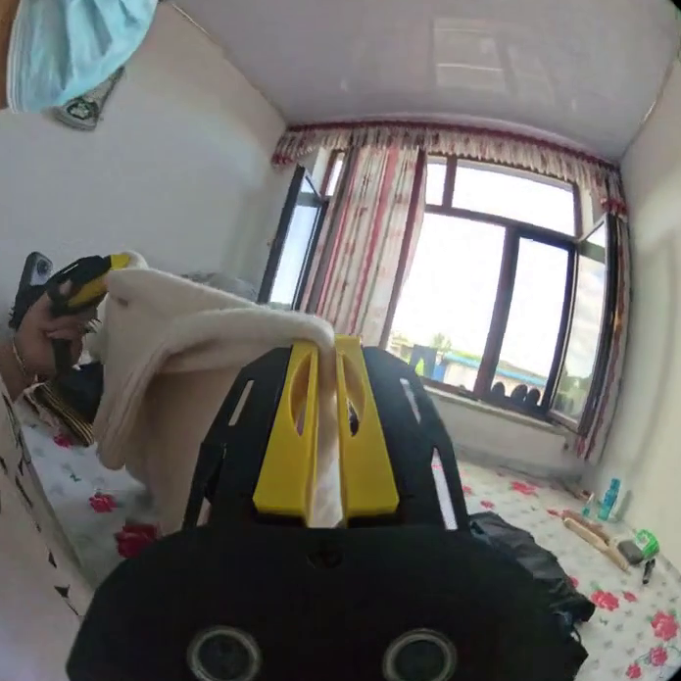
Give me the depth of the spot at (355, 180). ~279.0 centimetres
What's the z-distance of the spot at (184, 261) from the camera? ~221.7 centimetres
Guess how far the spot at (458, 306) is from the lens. ~262.8 centimetres
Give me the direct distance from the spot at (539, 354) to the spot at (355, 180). ~264.1 centimetres
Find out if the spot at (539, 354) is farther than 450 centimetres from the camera No
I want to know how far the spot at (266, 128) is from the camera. ~251.8 centimetres
